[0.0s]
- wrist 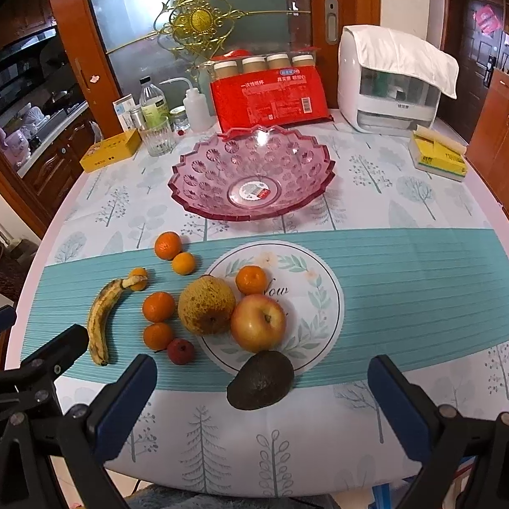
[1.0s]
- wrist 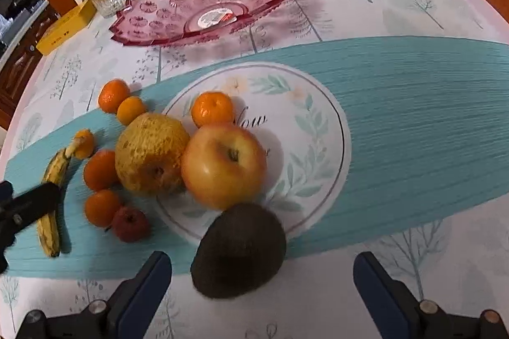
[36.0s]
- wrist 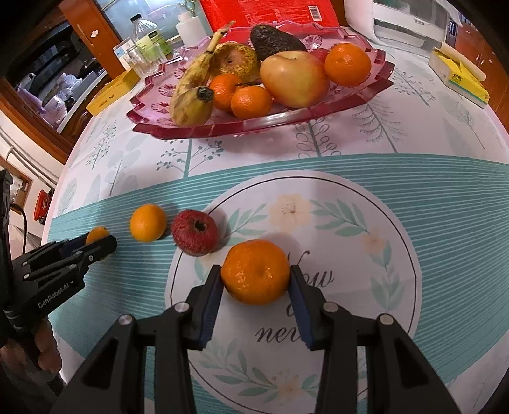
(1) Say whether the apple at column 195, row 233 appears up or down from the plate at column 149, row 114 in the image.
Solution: Down.
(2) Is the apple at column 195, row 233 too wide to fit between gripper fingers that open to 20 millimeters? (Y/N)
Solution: Y.
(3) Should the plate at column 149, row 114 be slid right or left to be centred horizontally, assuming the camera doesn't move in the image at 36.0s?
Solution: Right.
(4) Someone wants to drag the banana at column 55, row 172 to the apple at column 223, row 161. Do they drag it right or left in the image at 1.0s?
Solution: Right.
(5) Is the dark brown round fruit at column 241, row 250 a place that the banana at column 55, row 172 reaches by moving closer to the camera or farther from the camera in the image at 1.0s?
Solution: Closer.
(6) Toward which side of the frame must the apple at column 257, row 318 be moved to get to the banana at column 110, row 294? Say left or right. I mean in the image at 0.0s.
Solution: Left.
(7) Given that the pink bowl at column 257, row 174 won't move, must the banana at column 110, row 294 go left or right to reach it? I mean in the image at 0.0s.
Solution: Right.
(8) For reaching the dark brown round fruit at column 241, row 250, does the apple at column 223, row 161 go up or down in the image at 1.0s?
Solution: Down.
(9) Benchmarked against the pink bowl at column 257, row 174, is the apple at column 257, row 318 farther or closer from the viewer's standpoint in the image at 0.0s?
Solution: Closer.
